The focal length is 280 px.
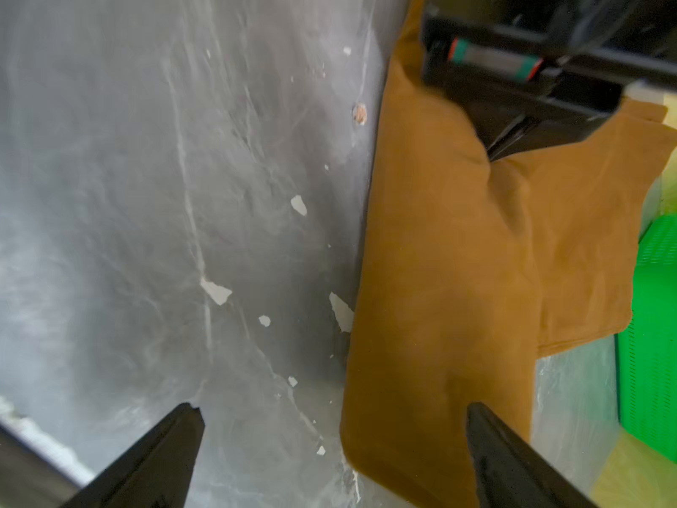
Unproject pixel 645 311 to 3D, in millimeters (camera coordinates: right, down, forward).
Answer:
(398, 70, 392)

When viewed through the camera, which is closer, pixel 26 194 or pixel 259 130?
pixel 26 194

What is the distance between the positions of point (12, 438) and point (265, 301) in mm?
99

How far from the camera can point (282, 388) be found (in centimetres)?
15.3

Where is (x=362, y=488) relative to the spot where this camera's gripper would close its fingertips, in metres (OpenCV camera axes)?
(0.020, 0.099, 0.102)

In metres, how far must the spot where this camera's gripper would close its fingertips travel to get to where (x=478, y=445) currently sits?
0.047

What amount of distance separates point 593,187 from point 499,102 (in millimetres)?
192

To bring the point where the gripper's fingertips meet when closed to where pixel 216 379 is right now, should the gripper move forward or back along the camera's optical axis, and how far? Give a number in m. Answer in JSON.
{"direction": "forward", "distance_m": 0.037}

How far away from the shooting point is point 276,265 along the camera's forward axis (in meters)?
0.142

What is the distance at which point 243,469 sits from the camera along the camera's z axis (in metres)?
0.145

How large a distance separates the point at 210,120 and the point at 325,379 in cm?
13.9

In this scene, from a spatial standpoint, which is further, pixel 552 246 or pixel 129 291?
pixel 552 246

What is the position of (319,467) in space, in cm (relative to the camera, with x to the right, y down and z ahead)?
(-1.2, 12.2, 17.4)

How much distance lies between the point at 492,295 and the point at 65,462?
0.631ft

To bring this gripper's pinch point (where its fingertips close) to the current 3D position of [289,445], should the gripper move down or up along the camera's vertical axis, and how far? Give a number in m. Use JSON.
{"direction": "down", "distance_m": 0.050}

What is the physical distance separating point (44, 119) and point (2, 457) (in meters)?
0.110

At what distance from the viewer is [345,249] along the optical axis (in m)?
0.165

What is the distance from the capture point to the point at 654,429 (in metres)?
0.416

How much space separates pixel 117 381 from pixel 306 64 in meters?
0.155

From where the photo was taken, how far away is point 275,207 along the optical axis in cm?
13.9

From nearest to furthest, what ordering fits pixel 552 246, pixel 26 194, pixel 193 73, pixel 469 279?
pixel 26 194 → pixel 193 73 → pixel 469 279 → pixel 552 246

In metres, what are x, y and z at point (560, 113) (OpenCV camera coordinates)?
(0.090, -0.053, 0.121)

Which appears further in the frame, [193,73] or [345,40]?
[345,40]

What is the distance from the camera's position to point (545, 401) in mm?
352

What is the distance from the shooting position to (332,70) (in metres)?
0.147

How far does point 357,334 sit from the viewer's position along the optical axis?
146 millimetres

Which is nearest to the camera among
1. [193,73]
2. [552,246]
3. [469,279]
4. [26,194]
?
[26,194]
